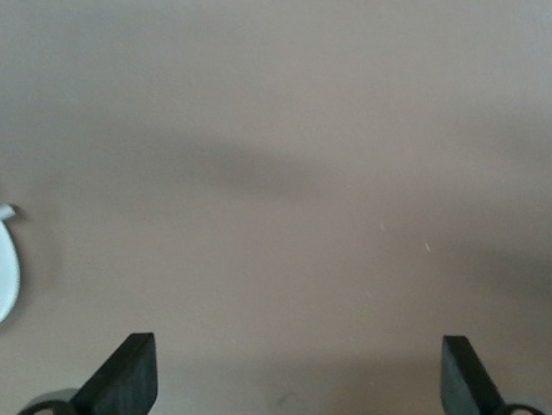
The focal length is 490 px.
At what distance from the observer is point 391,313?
1.212 ft

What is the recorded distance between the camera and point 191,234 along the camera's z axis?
1.252 feet

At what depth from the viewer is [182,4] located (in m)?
0.320

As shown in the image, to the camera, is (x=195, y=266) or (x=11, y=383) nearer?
(x=195, y=266)

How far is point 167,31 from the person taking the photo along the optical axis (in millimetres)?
329

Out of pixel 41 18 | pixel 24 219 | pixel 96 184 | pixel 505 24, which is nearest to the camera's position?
pixel 505 24

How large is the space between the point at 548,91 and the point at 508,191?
2.79 inches

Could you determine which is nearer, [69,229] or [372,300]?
[372,300]

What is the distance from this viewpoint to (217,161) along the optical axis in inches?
13.99

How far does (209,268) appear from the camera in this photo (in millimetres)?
389

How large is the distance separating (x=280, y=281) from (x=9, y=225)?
225mm

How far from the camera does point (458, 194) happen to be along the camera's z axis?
0.325m

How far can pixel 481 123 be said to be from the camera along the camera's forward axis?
304mm

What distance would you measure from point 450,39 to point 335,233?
0.510 ft

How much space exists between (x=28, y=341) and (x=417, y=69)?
402 millimetres

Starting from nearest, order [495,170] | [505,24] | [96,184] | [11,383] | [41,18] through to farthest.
[505,24] → [495,170] → [41,18] → [96,184] → [11,383]

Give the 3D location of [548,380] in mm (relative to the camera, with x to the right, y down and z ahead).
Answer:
(212, 135, 362)

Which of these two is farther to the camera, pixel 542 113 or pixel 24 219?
pixel 24 219

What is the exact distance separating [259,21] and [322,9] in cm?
4.3

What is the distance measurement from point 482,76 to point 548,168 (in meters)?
0.077

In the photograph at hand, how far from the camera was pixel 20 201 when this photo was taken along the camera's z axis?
0.404 meters

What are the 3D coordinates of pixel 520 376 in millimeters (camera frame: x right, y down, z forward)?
(191, 133, 366)

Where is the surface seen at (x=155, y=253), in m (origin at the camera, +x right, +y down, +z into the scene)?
(-0.094, 0.035, 0.395)
